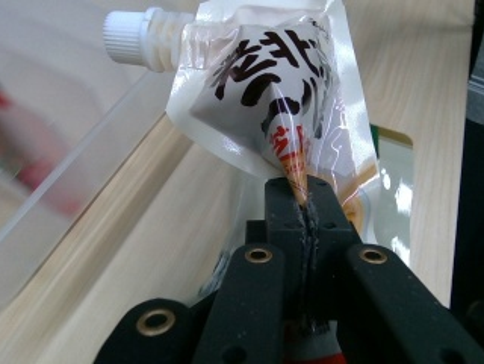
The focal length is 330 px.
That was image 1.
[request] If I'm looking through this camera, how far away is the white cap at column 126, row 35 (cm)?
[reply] 11.5cm
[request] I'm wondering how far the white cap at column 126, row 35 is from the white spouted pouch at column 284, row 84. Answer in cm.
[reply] 6.2cm
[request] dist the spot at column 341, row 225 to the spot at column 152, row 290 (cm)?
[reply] 13.0cm
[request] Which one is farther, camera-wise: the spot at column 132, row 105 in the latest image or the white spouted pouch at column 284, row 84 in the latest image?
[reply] The spot at column 132, row 105 in the latest image
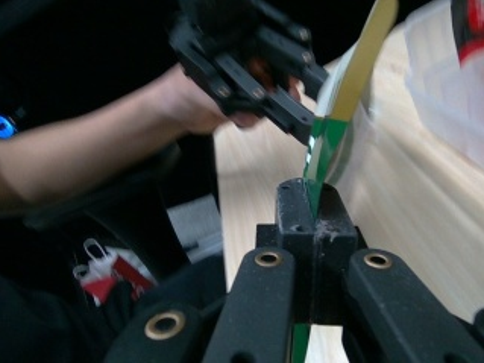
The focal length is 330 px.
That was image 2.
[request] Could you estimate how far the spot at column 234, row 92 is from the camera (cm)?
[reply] 21.2cm
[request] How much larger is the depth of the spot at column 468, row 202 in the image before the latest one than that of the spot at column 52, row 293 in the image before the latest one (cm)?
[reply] 12.1cm
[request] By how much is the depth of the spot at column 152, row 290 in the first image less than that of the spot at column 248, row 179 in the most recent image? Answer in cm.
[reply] 19.9cm
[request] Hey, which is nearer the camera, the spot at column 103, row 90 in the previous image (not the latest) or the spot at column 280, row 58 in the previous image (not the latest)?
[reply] The spot at column 280, row 58 in the previous image (not the latest)
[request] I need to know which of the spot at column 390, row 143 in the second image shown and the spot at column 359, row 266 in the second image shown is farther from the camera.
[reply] The spot at column 390, row 143 in the second image shown
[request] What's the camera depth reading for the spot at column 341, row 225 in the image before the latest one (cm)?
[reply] 7.9cm
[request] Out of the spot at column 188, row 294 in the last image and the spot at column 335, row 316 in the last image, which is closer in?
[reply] The spot at column 335, row 316 in the last image
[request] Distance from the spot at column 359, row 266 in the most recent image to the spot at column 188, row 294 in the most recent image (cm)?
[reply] 30.2cm
